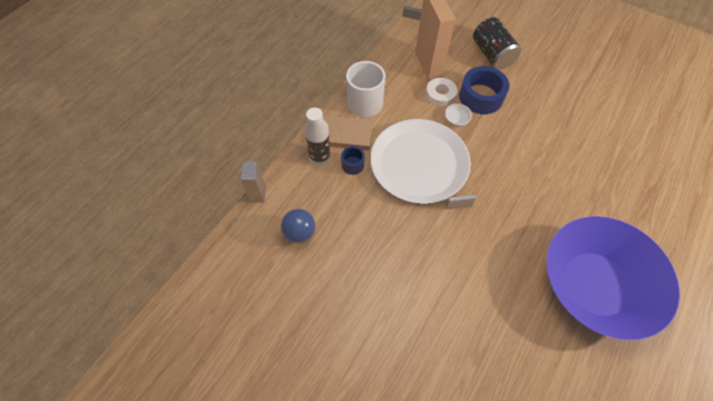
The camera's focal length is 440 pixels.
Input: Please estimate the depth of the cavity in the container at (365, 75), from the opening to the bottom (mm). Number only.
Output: 85
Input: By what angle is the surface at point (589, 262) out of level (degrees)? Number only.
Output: 0
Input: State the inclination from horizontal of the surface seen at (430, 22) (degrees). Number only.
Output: 90
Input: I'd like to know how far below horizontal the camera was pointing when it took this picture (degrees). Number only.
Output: 62
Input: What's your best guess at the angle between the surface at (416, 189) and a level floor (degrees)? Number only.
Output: 2
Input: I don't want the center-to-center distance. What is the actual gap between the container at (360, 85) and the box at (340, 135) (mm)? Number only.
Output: 21
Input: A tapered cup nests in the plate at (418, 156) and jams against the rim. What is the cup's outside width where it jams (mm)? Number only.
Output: 207
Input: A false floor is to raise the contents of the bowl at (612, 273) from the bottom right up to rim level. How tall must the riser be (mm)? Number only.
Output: 57
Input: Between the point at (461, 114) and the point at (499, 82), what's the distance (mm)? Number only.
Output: 114
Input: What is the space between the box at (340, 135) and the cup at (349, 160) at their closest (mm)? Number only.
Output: 17
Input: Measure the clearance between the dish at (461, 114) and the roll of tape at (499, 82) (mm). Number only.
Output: 8
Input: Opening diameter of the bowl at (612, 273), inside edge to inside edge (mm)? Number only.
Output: 223
